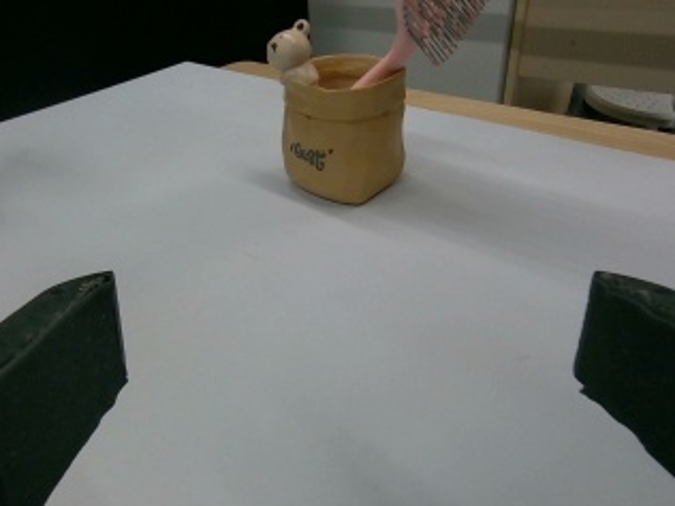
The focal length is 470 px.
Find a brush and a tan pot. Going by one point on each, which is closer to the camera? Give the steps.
Brush: at (434, 22), depth ≈ 25.0 cm
Tan pot: at (342, 150), depth ≈ 28.3 cm
Compare the depths: 25.0 < 28.3
Answer: brush
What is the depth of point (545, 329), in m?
0.206
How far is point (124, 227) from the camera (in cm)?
31.6
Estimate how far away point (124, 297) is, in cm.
25.5
